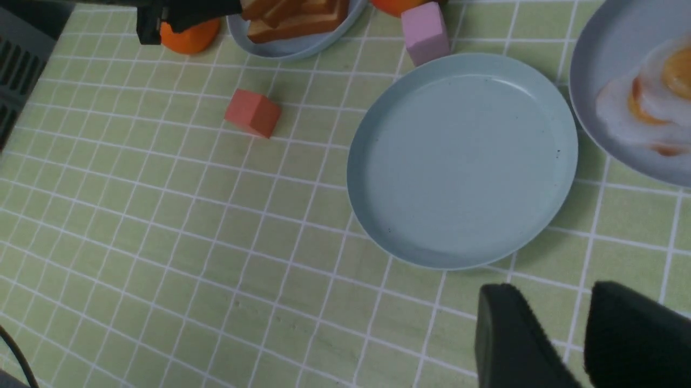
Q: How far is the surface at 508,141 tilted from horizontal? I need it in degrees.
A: Approx. 1 deg.
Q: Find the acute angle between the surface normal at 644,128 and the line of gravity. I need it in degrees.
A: Approx. 6 deg.
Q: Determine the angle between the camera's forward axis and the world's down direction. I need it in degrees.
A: Approx. 33 deg.
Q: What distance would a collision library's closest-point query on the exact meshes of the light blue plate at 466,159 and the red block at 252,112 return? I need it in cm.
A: Approx. 10.8 cm.
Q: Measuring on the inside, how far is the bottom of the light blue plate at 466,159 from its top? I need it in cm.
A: Approx. 1.5 cm.
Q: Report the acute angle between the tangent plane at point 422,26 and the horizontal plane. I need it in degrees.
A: Approx. 4 deg.
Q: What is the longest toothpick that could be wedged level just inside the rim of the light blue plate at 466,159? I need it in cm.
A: Approx. 17.8 cm.
